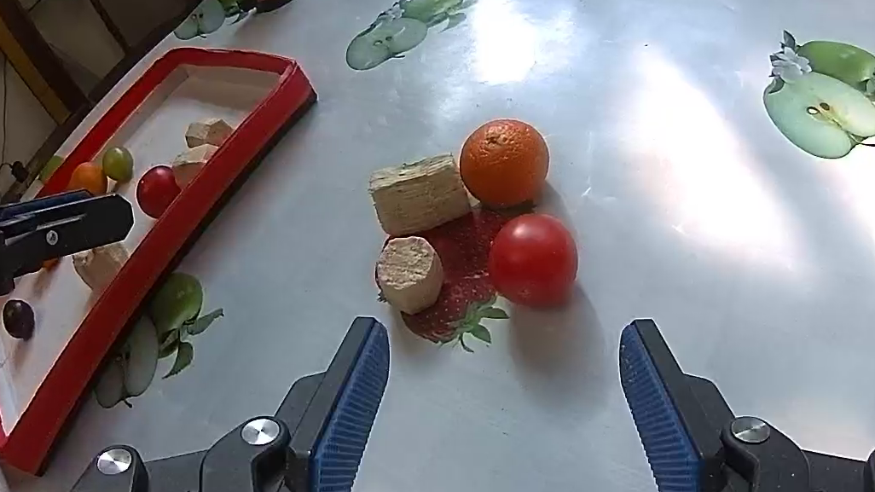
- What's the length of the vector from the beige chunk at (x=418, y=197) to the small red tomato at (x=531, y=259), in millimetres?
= 59
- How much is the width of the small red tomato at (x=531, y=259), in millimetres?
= 30
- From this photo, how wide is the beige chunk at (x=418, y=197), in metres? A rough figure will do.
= 0.04
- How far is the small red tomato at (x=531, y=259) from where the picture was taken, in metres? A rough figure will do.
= 0.17
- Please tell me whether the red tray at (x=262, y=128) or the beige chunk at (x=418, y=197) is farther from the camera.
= red tray
